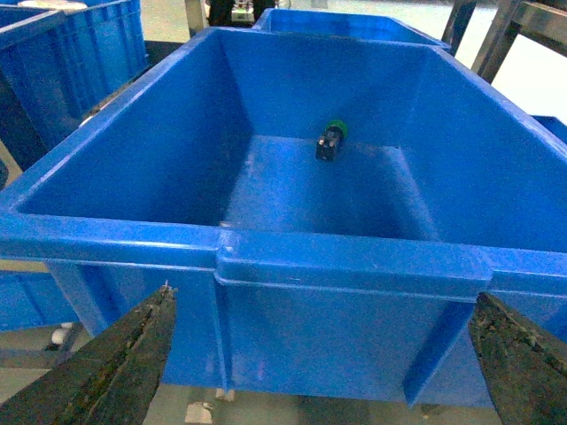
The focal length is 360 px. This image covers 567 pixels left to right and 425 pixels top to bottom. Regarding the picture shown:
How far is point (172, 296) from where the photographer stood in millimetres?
97

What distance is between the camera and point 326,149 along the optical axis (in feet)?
1.825

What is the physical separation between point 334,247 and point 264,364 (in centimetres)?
11.7

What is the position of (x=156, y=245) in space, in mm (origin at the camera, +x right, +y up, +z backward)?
(-59, -12, -157)

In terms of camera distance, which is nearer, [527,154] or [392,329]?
[392,329]

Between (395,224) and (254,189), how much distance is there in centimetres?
19.8

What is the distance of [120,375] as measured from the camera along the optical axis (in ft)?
0.240

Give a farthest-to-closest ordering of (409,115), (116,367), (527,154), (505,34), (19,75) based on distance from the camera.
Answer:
1. (505,34)
2. (409,115)
3. (19,75)
4. (527,154)
5. (116,367)

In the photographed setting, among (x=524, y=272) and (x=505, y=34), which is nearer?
(x=524, y=272)

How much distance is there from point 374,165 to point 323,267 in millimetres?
456

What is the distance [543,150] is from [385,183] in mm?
271

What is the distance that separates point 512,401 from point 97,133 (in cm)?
25.5

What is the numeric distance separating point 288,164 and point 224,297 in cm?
39.6

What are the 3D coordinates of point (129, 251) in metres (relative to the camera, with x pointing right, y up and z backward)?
(-0.072, -0.015, -0.159)

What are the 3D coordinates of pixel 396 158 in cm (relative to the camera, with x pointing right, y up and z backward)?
(17.9, 10.2, -59.6)

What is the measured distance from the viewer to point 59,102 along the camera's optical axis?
55.0 cm

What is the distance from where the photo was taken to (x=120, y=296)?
196 mm

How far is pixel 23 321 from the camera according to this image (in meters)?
0.752

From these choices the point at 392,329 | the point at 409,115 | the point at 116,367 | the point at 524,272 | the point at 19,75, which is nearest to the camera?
the point at 116,367

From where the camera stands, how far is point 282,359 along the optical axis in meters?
0.230

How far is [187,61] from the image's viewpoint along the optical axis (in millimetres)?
406

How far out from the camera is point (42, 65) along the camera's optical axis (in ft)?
1.638
